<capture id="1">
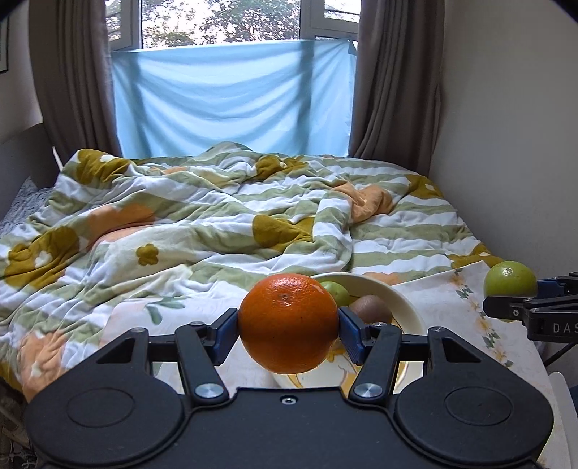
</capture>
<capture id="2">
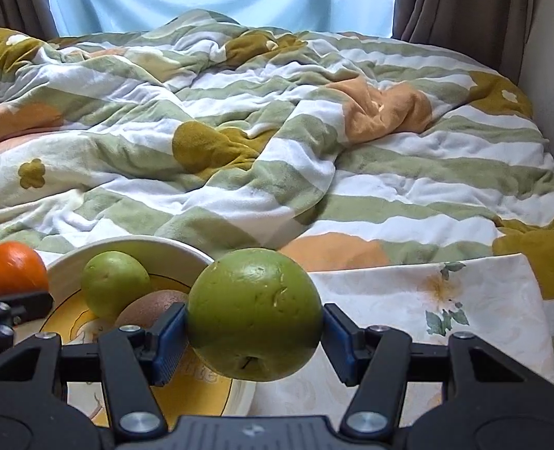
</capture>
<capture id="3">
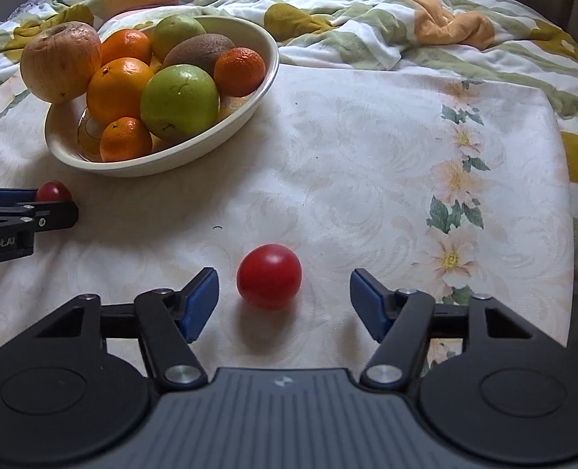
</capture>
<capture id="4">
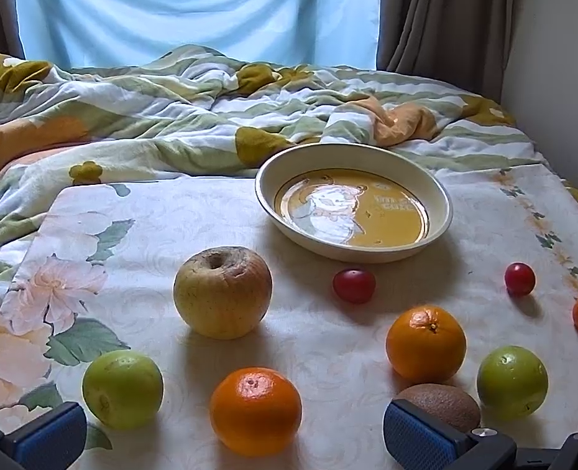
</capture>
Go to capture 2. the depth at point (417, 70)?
around 34.3 inches
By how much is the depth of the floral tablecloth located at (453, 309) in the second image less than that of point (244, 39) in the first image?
29.1 inches
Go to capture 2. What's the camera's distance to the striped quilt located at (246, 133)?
around 28.1 inches
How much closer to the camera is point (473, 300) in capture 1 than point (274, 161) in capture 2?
8.1 inches
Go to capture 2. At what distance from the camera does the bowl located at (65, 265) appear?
around 10.5 inches
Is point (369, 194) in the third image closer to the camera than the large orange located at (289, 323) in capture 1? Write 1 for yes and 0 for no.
0
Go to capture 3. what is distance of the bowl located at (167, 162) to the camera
around 7.4 inches
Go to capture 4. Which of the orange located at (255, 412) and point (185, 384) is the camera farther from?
point (185, 384)
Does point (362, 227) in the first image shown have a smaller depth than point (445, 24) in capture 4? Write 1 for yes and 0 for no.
1
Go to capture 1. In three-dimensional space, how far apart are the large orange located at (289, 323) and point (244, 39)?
around 56.1 inches
